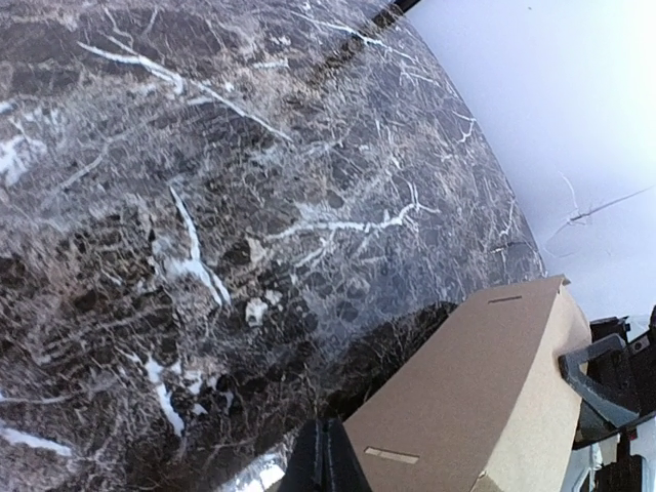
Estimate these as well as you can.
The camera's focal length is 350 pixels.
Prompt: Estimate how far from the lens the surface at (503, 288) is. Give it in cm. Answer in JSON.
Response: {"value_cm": 27.6}

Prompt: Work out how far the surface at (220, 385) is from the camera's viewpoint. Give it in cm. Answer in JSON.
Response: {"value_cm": 16.4}

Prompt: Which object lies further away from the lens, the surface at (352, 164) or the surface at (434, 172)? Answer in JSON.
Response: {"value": "surface at (434, 172)"}

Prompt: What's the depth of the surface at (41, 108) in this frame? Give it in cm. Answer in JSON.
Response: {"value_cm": 14.1}

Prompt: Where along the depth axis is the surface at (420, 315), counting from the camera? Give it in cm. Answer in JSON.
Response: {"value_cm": 28.7}

